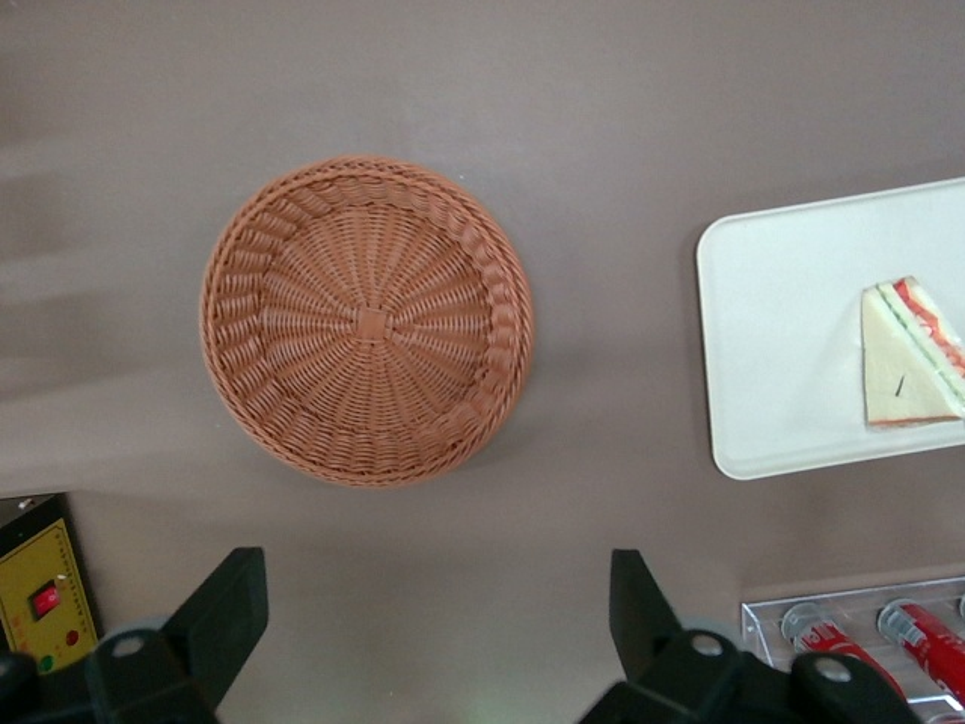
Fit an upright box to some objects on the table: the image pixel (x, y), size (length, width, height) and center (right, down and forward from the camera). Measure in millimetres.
round wicker basket: [365, 320], [284, 280, 60], [-101, -31, 541] mm

